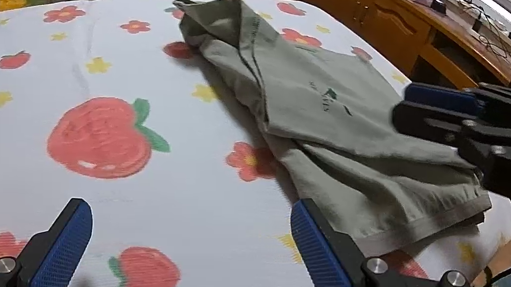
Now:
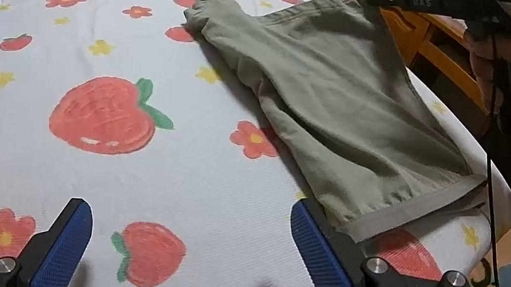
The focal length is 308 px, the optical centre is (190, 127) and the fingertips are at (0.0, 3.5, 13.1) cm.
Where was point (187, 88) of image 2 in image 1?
[183, 107]
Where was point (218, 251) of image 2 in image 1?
[213, 272]
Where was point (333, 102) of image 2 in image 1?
[332, 122]
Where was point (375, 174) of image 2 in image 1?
[372, 199]
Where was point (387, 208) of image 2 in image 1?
[381, 233]
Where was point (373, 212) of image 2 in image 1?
[366, 238]
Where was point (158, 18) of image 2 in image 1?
[156, 32]
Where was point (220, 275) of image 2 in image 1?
out of view
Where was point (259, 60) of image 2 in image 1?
[256, 79]
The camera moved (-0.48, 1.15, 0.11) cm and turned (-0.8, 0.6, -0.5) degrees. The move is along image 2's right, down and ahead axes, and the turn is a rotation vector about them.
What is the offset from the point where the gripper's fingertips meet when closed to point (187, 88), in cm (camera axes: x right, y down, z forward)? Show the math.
Match in image 1: (183, 107)
Lens distortion: small
Without the rotation = (183, 107) rotated by (0.8, -0.6, 0.5) degrees = (180, 103)
Parallax in y = 103 - 88 = 15 px
Pixels from centre = 103 - 127 = -24 px
Depth = (focal length * move down - pixels from centre * move ahead) / parallax = (308 * 1.15 - (-24) * 0.11) / 15 = (354.2 - (-2.64)) / 15 = 356.84 / 15 = 23.8 cm
Right of the camera = (x - centre x) * depth / focal length = (187 - 190) * 23.8 / 308 = -0.2 cm
Down from the camera = (y - centre y) * depth / focal length = (88 - 127) * 23.8 / 308 = -3.0 cm
From the fingertips = (right, down, depth) - fingertips = (-0.2, -3.0, 23.8) - (0.0, 3.5, 13.1) = (-0.2, -6.5, 10.7) cm
Between the fingers? no
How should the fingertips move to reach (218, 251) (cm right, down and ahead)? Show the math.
Match in image 1: (213, 272)
Lens distortion: too large to triangulate
Depth by eye: about 14.1 cm
Right of the camera: about 1.4 cm
Down from the camera: about 6.1 cm
From the fingertips = (right, down, depth) - fingertips = (1.4, 6.1, 14.1) - (0.0, 3.5, 13.1) = (1.4, 2.6, 1.0) cm
Between the fingers? no
